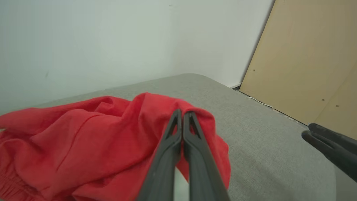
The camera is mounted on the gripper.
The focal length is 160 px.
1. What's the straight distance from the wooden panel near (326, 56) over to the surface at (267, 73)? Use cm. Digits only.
35.2
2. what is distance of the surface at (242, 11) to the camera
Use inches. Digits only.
37.5
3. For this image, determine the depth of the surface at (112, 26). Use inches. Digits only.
18.6
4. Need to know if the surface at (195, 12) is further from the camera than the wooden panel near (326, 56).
nope
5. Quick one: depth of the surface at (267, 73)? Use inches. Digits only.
46.2
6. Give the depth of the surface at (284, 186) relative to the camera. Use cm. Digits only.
25.3
